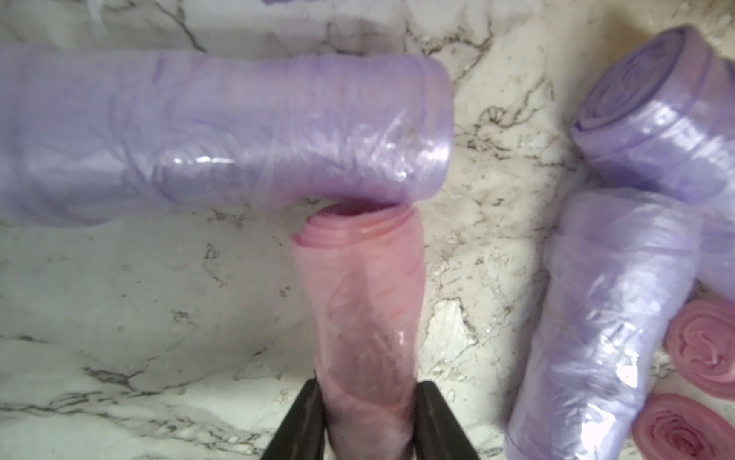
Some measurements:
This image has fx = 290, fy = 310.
<question>The purple roll near <219, 131> — depth?</question>
<answer>5.9 cm or so.</answer>
<question>How much distance separates the camera from the spot at <418, 172>?</question>
<answer>Roughly 6.8 cm.</answer>
<question>What's the camera depth reading for the spot at <620, 276>?</question>
<answer>Roughly 8.5 cm.</answer>
